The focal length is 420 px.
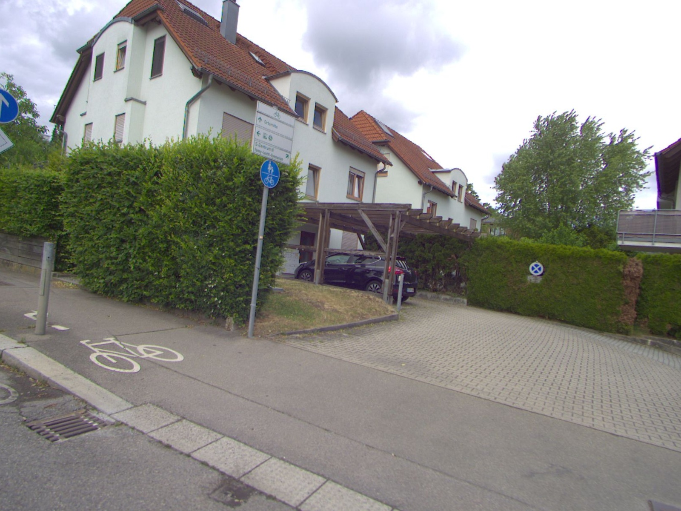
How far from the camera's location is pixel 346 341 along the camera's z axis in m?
7.40

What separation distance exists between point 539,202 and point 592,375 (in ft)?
128

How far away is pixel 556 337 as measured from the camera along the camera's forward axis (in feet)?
35.0

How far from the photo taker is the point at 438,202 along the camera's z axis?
26976 millimetres

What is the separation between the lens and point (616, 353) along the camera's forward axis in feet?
32.0

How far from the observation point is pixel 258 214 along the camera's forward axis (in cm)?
691

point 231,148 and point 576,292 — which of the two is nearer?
point 231,148

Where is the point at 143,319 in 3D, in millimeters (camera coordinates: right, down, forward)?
(-3358, 1051, 7030)

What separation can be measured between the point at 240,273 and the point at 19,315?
11.1ft

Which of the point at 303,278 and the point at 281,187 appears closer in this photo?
the point at 281,187

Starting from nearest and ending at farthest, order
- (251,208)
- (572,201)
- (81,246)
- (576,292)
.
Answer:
1. (251,208)
2. (81,246)
3. (576,292)
4. (572,201)

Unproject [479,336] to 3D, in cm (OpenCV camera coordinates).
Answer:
(304, 172, 929)

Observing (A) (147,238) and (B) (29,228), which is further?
(B) (29,228)

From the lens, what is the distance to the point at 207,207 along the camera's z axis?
22.7ft

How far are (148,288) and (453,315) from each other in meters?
8.09

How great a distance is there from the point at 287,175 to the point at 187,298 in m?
2.65

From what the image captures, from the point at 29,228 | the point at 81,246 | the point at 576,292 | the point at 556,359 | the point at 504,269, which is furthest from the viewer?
the point at 504,269

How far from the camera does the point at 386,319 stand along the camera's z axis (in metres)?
9.59

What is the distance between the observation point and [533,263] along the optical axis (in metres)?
13.9

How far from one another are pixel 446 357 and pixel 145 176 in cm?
608

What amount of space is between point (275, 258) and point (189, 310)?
1.85 meters

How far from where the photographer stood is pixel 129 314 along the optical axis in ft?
24.0

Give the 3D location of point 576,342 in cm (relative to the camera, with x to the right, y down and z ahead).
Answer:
(575, 205, 1038)
